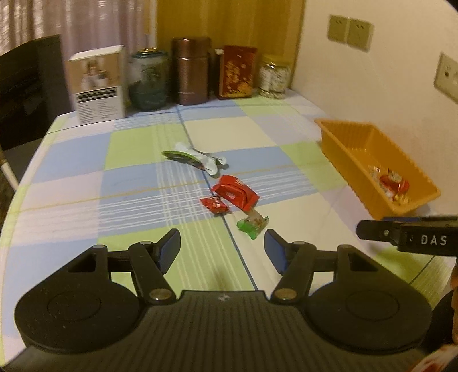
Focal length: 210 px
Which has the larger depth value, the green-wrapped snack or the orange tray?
the orange tray
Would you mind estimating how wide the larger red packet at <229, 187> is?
about 1.3 inches
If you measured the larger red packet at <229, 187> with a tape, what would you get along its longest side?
about 2.5 inches
